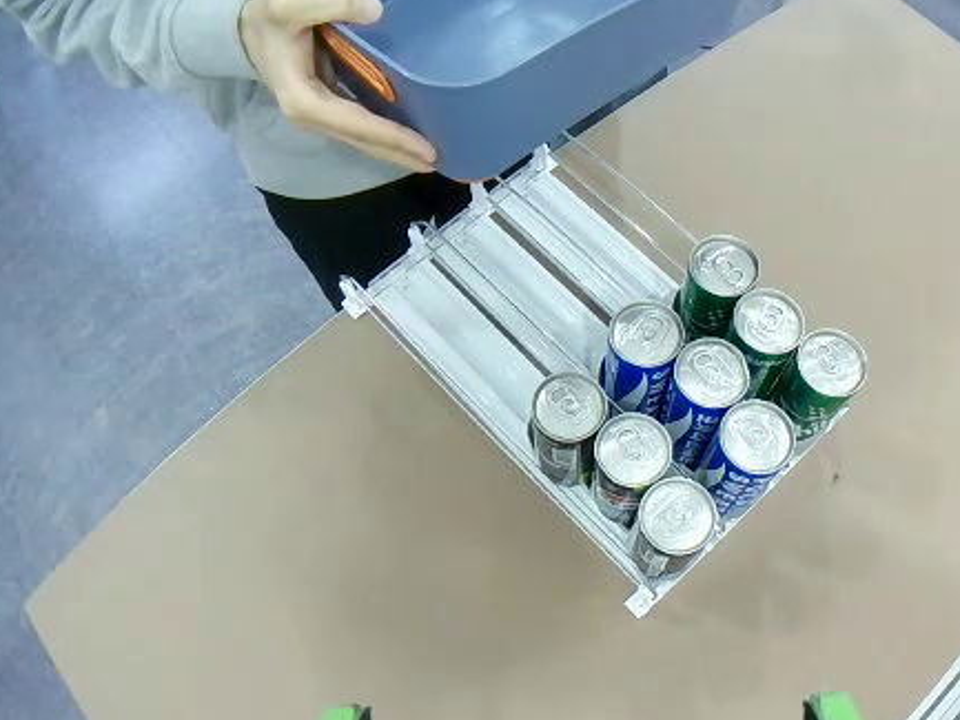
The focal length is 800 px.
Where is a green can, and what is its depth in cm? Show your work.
Location: (825, 373)
Endpoints: (790, 366), (850, 400)
Apparent size = sqrt((850 - 790)**2 + (400 - 366)**2) = 69 px
Real size ~ 4.8 cm
Depth = focal length * real size / apparent size = 800 * 4.8 / 69 = 55.7 cm
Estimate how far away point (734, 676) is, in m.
0.61
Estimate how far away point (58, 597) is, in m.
0.61
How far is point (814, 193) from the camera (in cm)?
74.2
